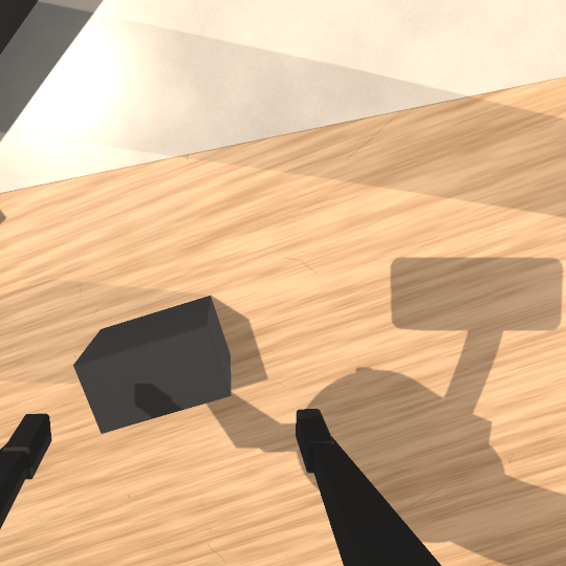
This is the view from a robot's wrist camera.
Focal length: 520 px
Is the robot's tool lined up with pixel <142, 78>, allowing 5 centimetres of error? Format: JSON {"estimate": false}
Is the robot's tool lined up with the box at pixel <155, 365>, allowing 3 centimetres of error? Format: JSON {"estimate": true}
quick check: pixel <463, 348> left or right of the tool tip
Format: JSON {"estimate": "right"}
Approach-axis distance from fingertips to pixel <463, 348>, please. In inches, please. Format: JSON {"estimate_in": 4}
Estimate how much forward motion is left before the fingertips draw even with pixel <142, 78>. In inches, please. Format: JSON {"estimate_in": 5}
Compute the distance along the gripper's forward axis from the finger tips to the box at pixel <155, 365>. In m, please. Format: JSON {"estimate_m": 0.06}
